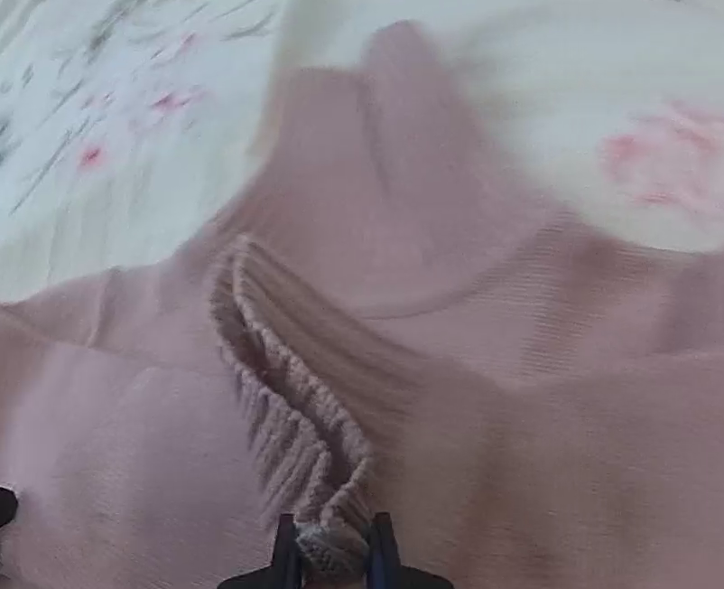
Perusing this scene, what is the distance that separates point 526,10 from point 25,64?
1.619 feet

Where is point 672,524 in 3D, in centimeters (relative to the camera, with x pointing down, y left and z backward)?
(6.9, -10.2, -14.6)

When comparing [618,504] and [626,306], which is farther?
[626,306]

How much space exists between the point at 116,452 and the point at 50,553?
63 millimetres

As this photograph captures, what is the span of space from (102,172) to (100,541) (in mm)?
237

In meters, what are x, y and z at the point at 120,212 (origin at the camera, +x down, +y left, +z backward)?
(-0.055, 0.148, -0.318)

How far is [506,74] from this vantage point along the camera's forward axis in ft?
0.892

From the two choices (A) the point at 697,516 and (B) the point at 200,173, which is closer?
(A) the point at 697,516

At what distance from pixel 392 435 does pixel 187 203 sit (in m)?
0.203

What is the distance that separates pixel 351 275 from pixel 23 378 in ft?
0.654

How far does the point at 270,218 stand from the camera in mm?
259

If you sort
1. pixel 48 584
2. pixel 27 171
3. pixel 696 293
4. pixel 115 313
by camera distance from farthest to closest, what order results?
1. pixel 27 171
2. pixel 115 313
3. pixel 48 584
4. pixel 696 293

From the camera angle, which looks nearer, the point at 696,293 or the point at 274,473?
the point at 274,473

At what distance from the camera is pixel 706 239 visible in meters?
0.197

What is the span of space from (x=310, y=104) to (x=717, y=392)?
0.815 feet

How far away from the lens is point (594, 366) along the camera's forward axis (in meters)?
0.187

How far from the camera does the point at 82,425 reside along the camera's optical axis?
249 millimetres

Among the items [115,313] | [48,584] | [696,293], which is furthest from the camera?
[115,313]

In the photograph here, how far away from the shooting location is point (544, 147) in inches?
9.58

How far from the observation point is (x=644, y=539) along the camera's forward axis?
0.147 meters

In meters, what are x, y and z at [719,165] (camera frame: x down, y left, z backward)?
(-0.064, -0.159, -0.206)

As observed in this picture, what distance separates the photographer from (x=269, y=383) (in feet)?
0.534

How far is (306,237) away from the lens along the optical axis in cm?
26.0
